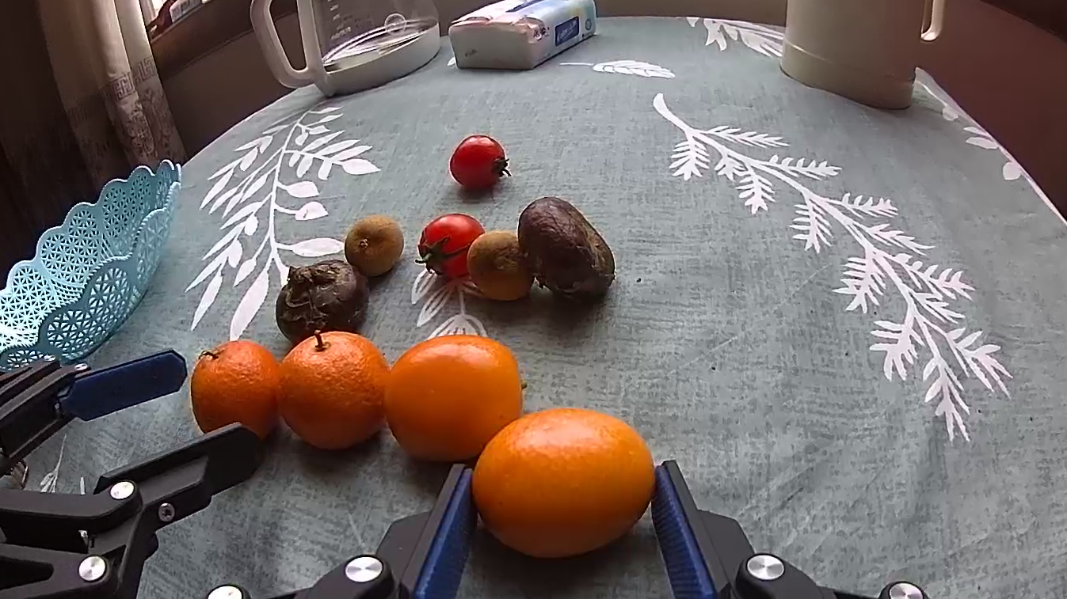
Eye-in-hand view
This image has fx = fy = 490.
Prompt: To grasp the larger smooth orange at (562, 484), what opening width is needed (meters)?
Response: around 0.043 m

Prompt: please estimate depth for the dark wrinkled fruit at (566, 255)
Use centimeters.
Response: around 16.1 cm

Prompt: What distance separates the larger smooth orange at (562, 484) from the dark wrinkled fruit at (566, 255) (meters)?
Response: around 0.084 m

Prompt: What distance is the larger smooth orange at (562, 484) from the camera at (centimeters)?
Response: around 10.3 cm

